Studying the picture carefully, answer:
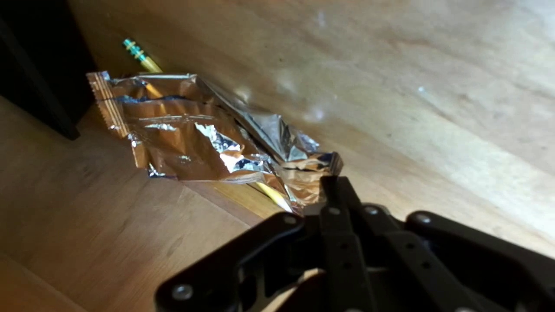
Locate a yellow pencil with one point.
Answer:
[150, 63]

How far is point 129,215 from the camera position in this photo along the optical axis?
0.293m

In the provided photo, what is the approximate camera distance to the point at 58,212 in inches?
11.23

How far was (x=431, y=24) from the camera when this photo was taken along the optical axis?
0.340ft

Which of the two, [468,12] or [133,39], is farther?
[133,39]

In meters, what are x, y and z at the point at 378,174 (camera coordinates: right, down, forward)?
(0.054, 0.009, 0.174)

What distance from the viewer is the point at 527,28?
9.1 cm

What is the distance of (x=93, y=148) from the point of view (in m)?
0.313

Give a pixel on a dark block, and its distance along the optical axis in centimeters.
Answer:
[43,65], 20.3 centimeters

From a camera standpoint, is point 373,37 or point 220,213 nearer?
point 373,37

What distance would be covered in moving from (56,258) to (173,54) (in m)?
0.210

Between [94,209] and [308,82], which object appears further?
[94,209]

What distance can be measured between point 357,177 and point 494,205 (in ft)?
0.217

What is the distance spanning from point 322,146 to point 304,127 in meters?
0.015

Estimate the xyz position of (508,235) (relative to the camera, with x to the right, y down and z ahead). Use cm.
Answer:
(11.4, 3.9, 15.8)

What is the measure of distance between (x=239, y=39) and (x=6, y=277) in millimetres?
272

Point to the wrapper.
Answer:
(186, 134)

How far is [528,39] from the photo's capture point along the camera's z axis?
93mm

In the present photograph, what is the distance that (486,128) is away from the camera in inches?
4.74

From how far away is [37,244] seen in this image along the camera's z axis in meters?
0.273
